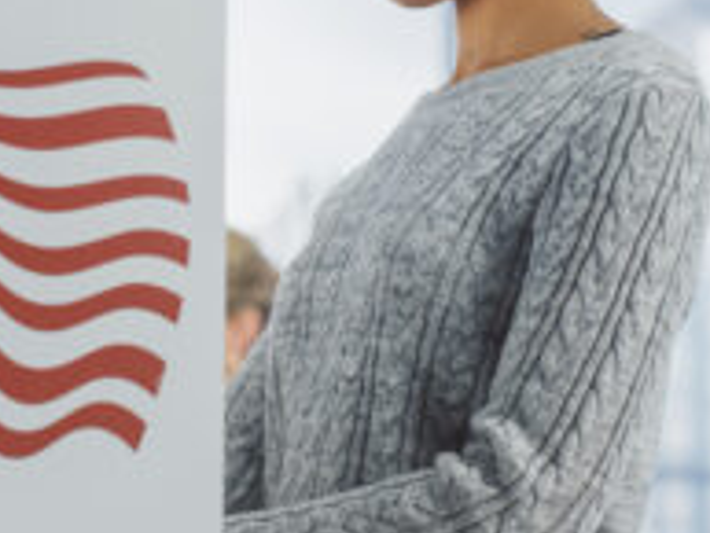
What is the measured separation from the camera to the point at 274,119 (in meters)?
9.29

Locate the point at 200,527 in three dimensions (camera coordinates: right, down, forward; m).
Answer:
(-0.07, 0.11, 1.07)

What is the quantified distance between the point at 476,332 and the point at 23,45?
1.10ft

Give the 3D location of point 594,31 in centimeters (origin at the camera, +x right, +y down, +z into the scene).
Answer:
(14, -14, 147)

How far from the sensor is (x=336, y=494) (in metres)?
1.27

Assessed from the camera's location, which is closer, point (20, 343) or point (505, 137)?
point (20, 343)

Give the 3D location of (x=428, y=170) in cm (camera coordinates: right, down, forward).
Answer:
(4, -5, 140)

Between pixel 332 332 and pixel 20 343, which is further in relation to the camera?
pixel 332 332

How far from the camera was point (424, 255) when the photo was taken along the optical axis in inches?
52.8

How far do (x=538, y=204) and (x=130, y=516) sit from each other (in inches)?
13.4

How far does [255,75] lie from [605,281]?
26.6 ft

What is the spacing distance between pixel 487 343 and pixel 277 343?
177 mm

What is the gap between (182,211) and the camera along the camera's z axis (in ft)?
3.62

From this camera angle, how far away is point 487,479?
1.19 m

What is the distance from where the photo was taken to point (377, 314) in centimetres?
136

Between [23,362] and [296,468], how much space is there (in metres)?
0.32

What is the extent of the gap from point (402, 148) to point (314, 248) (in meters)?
0.08

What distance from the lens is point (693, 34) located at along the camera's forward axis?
33.8 ft

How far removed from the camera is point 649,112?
1.31 meters

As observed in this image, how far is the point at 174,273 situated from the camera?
43.3 inches
